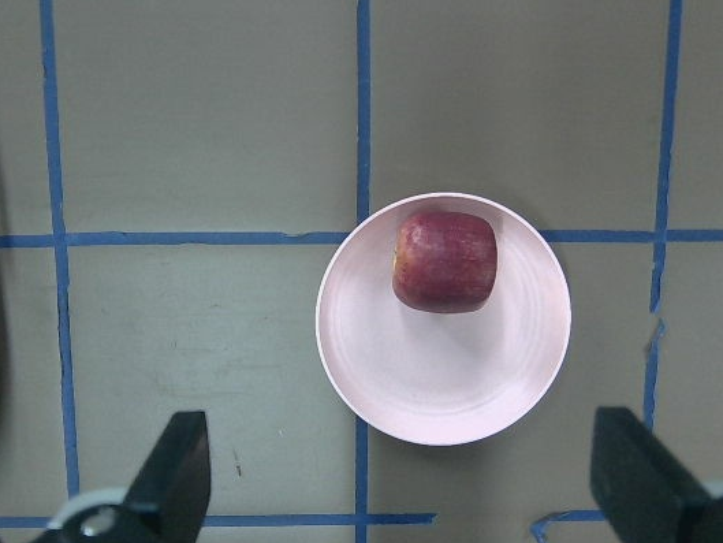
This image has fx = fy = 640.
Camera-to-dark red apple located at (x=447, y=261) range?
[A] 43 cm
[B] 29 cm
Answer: [A]
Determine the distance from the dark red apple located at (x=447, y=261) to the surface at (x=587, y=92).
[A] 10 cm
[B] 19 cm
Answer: [B]
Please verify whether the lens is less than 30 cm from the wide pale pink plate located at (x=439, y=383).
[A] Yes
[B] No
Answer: [B]
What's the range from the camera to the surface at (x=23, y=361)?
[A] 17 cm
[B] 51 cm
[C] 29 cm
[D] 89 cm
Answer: [B]
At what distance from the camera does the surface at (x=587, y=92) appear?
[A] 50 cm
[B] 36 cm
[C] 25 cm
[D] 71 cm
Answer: [A]
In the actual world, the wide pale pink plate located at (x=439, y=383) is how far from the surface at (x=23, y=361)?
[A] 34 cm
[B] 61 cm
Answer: [A]
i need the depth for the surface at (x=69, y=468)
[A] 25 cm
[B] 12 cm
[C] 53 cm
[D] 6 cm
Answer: [C]
